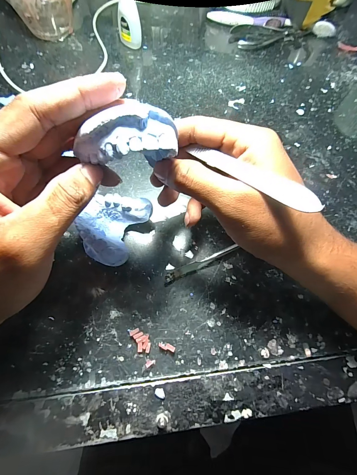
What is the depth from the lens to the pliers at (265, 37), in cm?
37.4
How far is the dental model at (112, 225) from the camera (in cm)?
22.6
